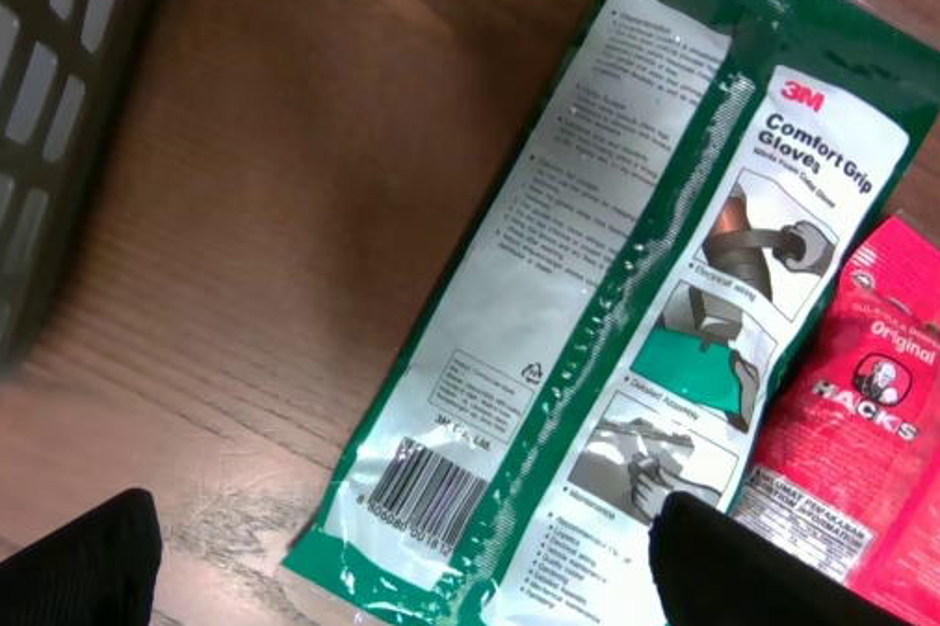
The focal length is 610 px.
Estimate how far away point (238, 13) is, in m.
0.23
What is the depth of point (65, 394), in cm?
23.0
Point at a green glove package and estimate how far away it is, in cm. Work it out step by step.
Location: (742, 106)
Endpoints: (476, 230), (770, 393)
Size in the image = √((770 − 476)² + (393 − 230)²) = 336 px
Real size ≈ 12.5 cm
Depth = focal length × real size / size in the image = 610 × 12.5 / 336 = 22.7 cm
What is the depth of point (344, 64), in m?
0.23
